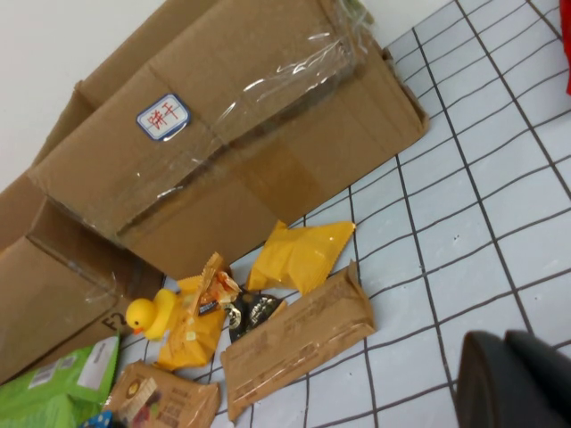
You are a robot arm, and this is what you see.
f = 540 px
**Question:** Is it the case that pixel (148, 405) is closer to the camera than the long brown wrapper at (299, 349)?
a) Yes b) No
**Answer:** b

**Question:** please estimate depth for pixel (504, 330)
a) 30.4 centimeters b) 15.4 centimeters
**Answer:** a

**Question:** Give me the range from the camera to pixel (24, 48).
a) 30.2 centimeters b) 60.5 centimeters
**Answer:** b

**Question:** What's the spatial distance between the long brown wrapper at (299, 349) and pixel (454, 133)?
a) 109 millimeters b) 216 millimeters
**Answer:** b

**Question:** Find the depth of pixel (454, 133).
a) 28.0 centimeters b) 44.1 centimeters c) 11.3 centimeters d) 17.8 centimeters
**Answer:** b

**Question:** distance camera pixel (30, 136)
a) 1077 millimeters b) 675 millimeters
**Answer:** b

